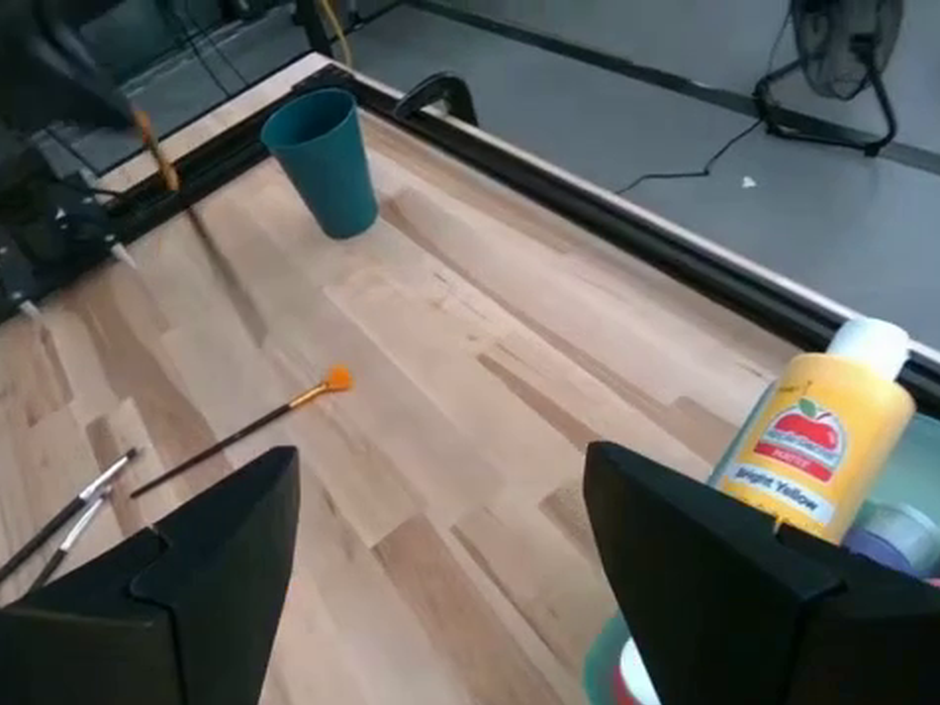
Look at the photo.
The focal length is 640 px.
[request] For alignment with the yellow bottle, how much vertical motion in the tool frame does the gripper need?
[reply] Down: 7.2 cm
[request] How far from the tips of my gripper is the white cap at (869, 339)?
[reply] 25.3 cm
[request] You're trying to reach the yellow bottle. Move left or right?
[reply] Right
[request] What distance is the orange-tipped brush at (337, 383) from the robot's fingertips?
[reply] 36.4 cm
[request] If we only count the gripper's forward direction, how far is the yellow bottle from the fingertips?
[reply] 12.1 cm
